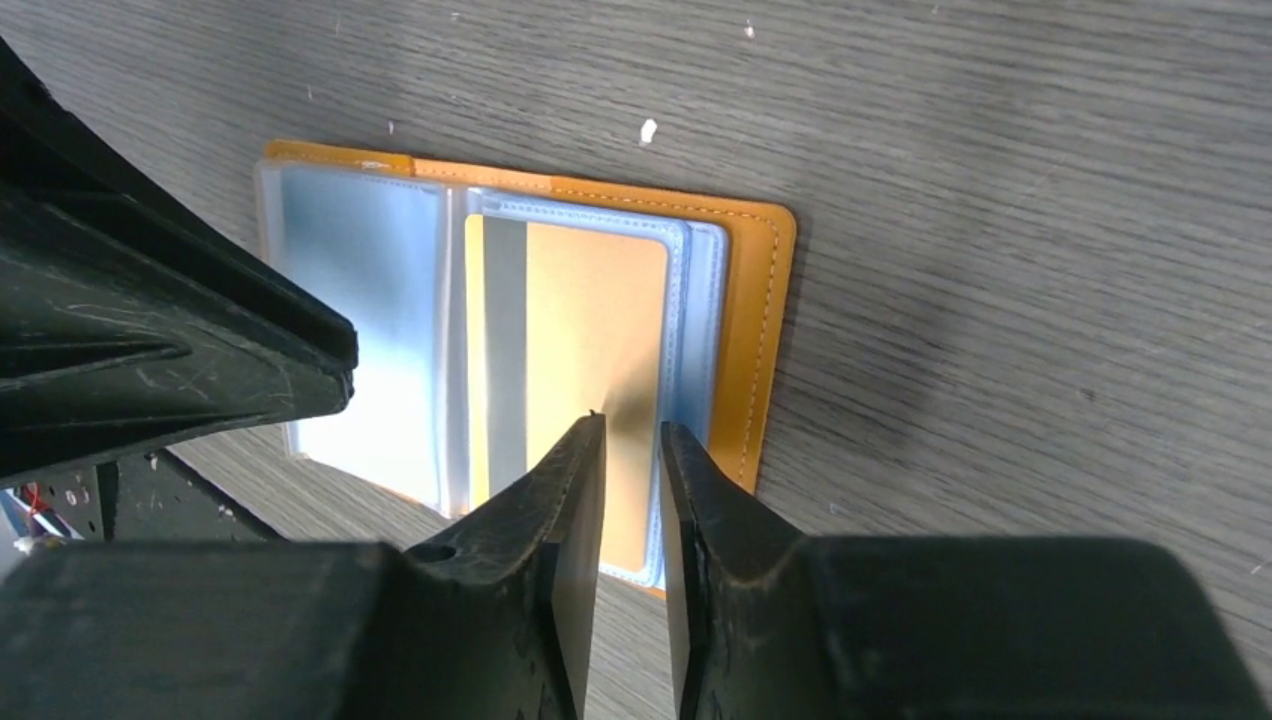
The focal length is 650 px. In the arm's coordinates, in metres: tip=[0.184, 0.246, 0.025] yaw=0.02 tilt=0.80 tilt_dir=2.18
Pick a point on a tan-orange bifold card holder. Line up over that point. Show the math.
Tan-orange bifold card holder: at (585, 345)
Spot straight below the gripper: (637, 429)
Error right in the picture ≈ -0.014 m
Error up in the picture ≈ 0.019 m
Picture right, in the arm's axes = (cos(yaw), sin(yaw)) = (cos(0.02), sin(0.02)) = (1.000, 0.020)
Picture up, in the arm's axes = (-sin(yaw), cos(yaw)) = (-0.020, 1.000)
Move = error right × picture right + error up × picture up = -0.014 × (1.000, 0.020) + 0.019 × (-0.020, 1.000) = (-0.014, 0.019) m
Target = tip + move = (0.184, 0.246) + (-0.014, 0.019) = (0.170, 0.265) m
Distance to move = √((-0.014)² + 0.019²) = 0.024 m
Already lined up (within 0.02 m)? 0.024 ≥ 0.02, so no
